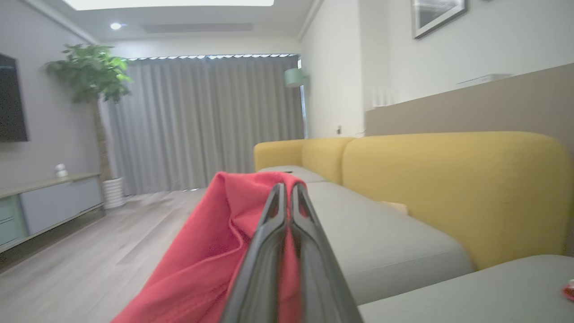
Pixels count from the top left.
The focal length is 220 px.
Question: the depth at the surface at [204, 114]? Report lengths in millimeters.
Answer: 3468 mm

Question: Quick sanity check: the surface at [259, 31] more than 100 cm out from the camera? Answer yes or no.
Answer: yes

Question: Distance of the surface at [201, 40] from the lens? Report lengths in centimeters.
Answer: 329.6 cm

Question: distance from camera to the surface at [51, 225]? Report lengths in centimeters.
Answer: 167.4 cm

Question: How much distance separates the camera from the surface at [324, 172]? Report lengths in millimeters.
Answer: 2042 mm

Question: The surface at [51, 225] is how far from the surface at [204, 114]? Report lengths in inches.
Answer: 91.4 in

